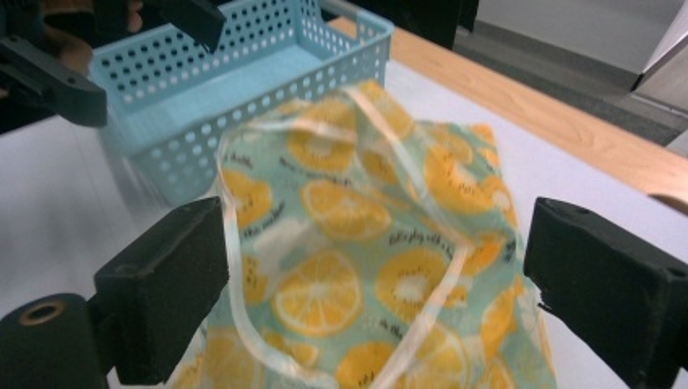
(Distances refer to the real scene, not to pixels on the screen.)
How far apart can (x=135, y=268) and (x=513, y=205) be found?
0.304 m

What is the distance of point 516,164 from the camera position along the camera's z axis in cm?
33.5

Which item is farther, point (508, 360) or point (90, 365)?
point (508, 360)

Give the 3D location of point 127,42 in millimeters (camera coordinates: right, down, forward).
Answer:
(-251, -176, 406)

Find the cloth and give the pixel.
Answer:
(365, 243)

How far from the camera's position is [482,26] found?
5.659ft

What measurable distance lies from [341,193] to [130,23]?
0.555 ft

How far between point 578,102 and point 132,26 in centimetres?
157.2

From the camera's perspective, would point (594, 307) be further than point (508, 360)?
No

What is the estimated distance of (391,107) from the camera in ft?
0.726

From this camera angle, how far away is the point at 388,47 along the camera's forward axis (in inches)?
14.69

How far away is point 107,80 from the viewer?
1.347ft

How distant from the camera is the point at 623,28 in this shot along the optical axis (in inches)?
51.05

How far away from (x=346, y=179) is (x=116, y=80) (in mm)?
358

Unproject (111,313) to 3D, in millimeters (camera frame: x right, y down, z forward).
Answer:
(-39, 20, 59)

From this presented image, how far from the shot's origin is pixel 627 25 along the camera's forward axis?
1.284 m

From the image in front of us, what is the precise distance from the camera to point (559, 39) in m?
1.488

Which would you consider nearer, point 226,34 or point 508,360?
point 508,360
